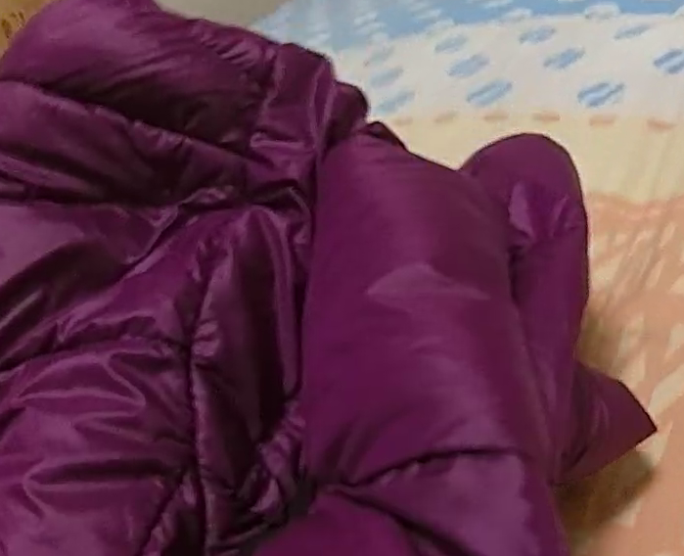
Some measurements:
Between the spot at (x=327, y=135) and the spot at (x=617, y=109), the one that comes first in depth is the spot at (x=327, y=135).
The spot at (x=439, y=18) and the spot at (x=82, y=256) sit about 50.0cm from each other.
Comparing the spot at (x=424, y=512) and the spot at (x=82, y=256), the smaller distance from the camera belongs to the spot at (x=424, y=512).
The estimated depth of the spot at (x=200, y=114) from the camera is 14.0cm.
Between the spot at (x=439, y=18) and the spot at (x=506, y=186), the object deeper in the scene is the spot at (x=439, y=18).
